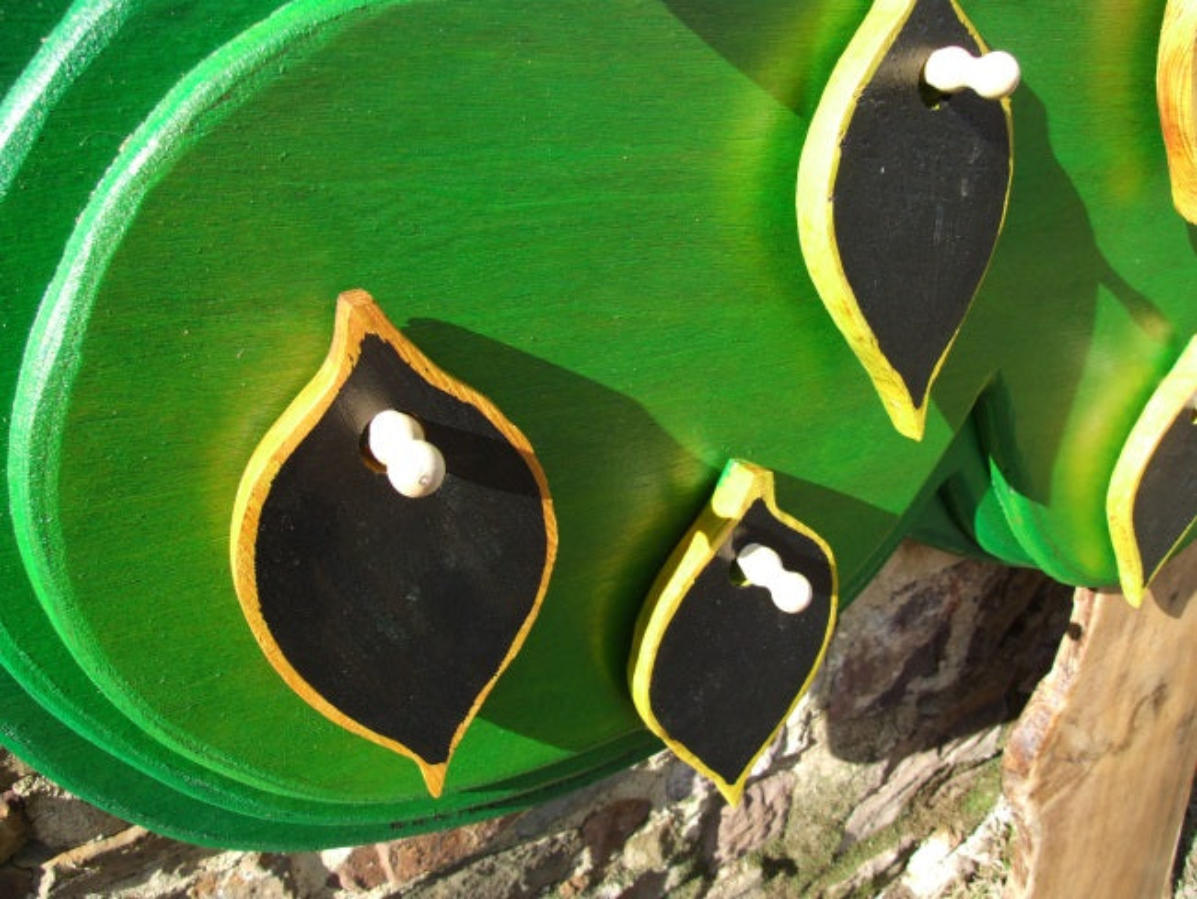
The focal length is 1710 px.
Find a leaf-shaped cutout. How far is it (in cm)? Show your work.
Pixel: (393, 553)
Endpoints: (360, 291), (433, 793)
Apparent span = sqrt((433 - 360)^2 + (793 - 291)^2) = 507 px
Actual span: about 18.0 cm
Distance from the camera = focal length * actual span / apparent span = 1710 * 18.0 / 507 = 60.7 cm
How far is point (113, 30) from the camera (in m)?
0.55
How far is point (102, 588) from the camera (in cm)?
58.5
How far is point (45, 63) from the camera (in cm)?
55.2
